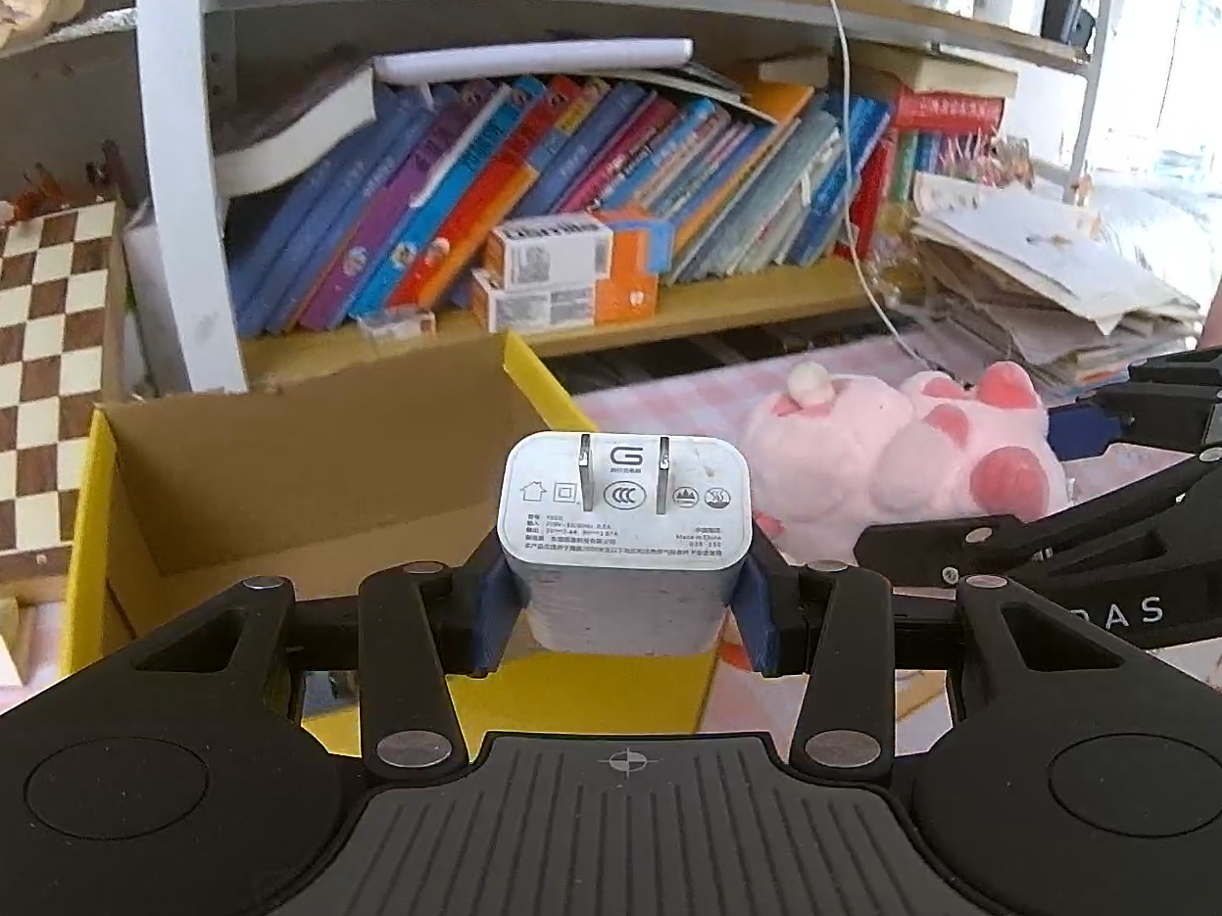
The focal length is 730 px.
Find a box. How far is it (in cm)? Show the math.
Location: (566, 250)
Opposite edges: (485, 253), (611, 248)
Size in pixels = sqrt((611 - 485)**2 + (253 - 248)**2) = 126 px
Real size ~ 9.8 cm
Distance from the camera = focal length * real size / size in pixels = 730 * 9.8 / 126 = 56.8 cm
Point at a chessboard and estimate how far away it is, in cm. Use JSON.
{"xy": [32, 324], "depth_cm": 35.5}
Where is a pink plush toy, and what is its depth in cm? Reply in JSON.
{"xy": [850, 453], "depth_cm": 19.8}
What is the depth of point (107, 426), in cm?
30.1
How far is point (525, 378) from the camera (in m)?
0.388
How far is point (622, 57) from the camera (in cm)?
46.0
